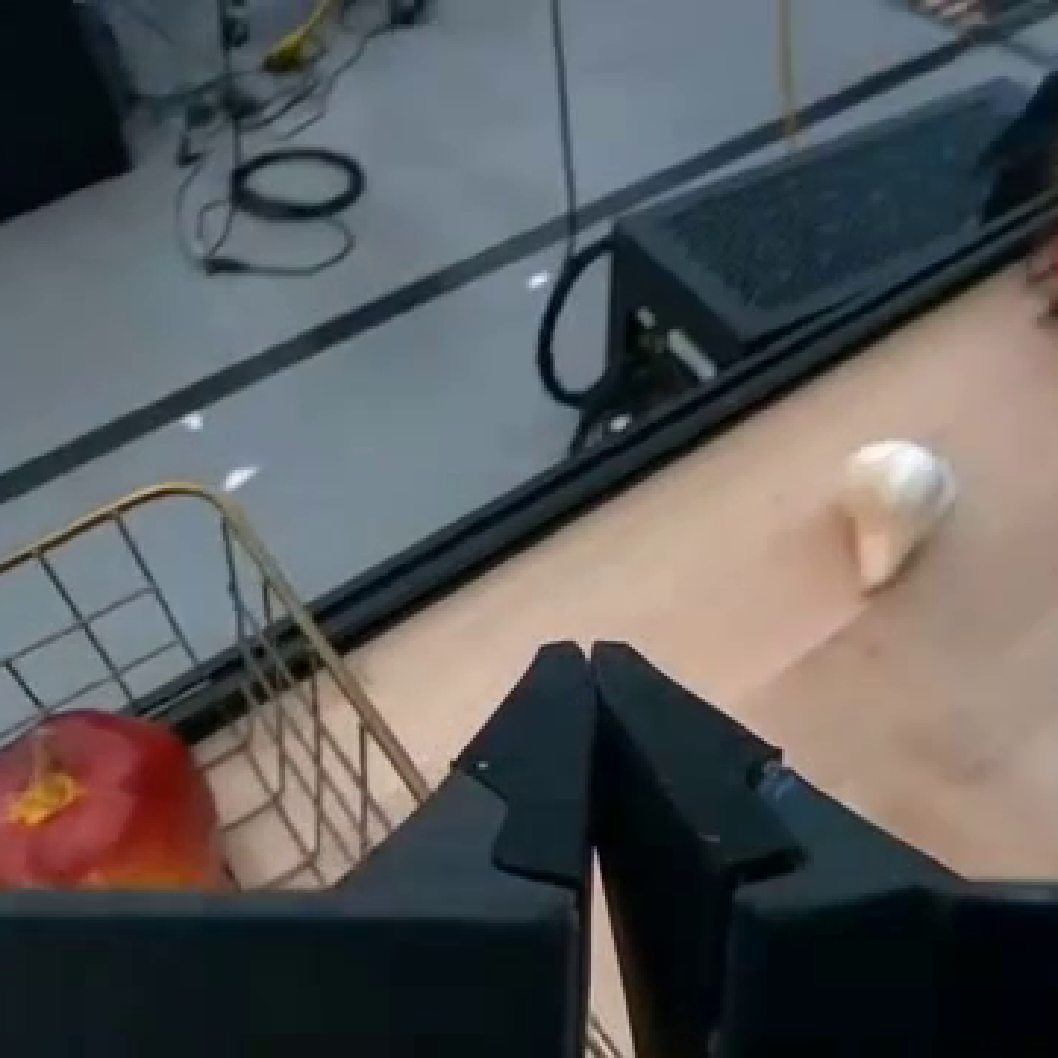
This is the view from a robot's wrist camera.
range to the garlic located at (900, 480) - 0.42 m
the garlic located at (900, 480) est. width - 0.04 m
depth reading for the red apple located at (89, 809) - 0.28 m
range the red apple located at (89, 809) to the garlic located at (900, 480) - 0.34 m
